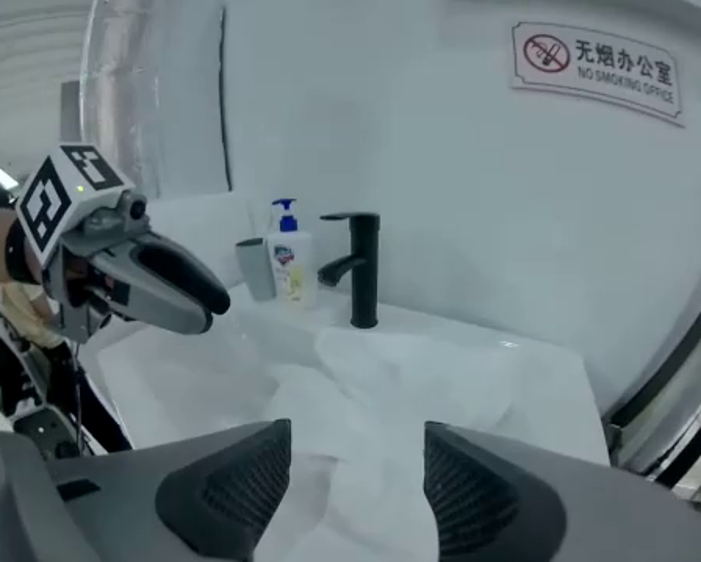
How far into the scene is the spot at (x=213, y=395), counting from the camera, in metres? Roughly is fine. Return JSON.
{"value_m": 0.26}
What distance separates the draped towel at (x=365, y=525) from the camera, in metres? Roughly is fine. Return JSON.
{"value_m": 0.12}
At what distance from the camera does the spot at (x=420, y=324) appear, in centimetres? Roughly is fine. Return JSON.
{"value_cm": 37}
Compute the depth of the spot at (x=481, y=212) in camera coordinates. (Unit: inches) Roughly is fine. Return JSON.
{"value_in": 13}
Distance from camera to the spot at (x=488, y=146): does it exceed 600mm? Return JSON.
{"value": false}
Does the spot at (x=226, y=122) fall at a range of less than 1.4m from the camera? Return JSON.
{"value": true}
